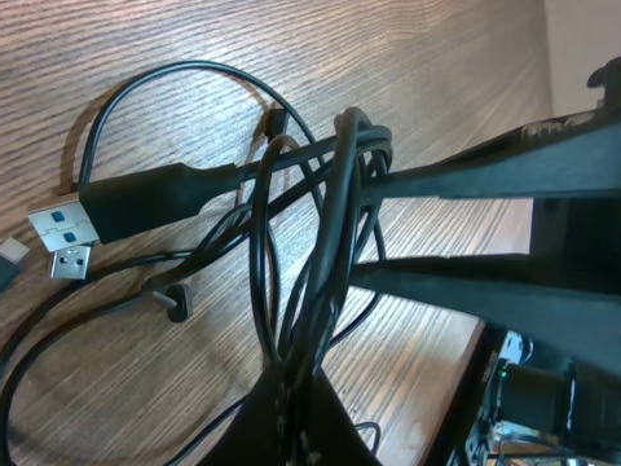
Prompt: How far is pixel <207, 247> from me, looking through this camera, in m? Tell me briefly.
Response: Looks like 0.191 m.

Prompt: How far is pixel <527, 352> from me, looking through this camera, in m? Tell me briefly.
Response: Looks like 0.524 m.

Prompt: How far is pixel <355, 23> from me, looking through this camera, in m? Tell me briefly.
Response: Looks like 0.282 m.

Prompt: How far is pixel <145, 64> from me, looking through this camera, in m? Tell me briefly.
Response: Looks like 0.170 m.

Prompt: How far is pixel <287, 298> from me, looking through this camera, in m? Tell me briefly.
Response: Looks like 0.237 m.

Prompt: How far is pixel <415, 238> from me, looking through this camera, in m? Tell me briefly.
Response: Looks like 0.362 m.

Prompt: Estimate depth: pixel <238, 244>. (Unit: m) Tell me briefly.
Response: 0.206 m from the camera.

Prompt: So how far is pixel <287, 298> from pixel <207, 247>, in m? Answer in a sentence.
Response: I'd say 0.065 m.

